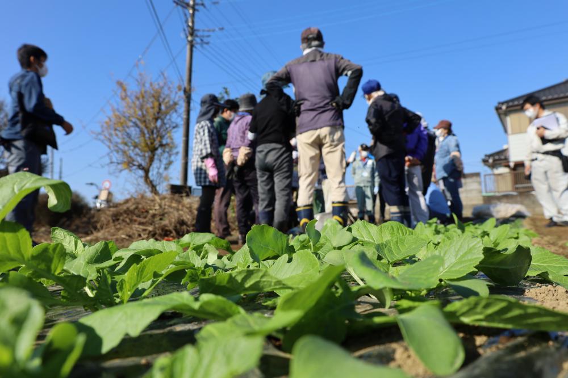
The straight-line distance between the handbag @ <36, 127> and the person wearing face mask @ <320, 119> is 7.8 feet.
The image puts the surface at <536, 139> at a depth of 20.4 feet.
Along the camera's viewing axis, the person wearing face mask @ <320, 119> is 13.9 feet out.
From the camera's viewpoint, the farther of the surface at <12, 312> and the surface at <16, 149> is the surface at <16, 149>.
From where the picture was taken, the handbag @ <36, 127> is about 13.6 feet away.
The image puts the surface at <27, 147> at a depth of 13.4 feet.
